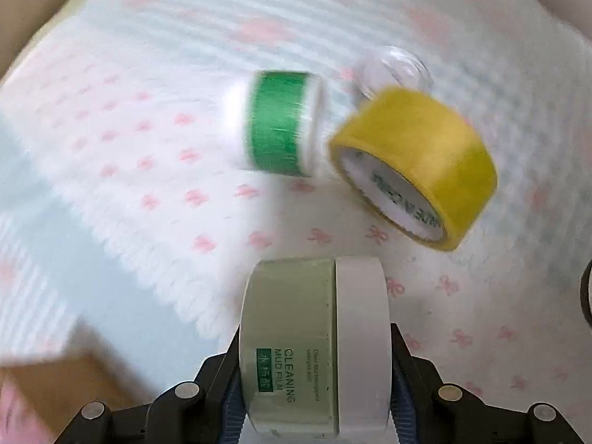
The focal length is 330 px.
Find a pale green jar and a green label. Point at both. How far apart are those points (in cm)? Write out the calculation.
Pale green jar: pixel (312, 343), depth ≈ 9.0 cm
Green label: pixel (278, 122), depth ≈ 19.7 cm
Difference across the image ≈ 11.0 cm
Depth difference = 19.7 - 9.0 = 10.7 cm
Total distance = sqrt(difference across the image^2 + depth difference^2) = sqrt(11.0^2 + 10.7^2) = 15.3 cm
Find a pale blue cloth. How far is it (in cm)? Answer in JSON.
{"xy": [70, 220], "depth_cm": 24.5}
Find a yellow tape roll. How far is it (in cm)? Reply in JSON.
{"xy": [419, 167], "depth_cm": 15.5}
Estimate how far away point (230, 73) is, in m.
0.264
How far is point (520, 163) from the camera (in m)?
0.232
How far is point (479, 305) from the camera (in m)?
0.217
